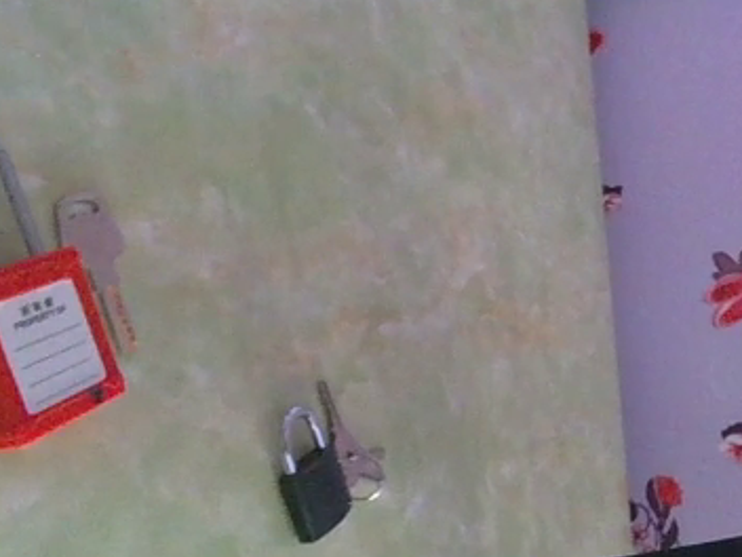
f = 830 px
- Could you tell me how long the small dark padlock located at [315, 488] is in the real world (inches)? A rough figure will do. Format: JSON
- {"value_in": 2}
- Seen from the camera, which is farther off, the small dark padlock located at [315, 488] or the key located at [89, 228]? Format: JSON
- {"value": "small dark padlock"}
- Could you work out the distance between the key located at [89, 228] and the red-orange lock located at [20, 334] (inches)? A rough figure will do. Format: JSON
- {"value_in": 2}
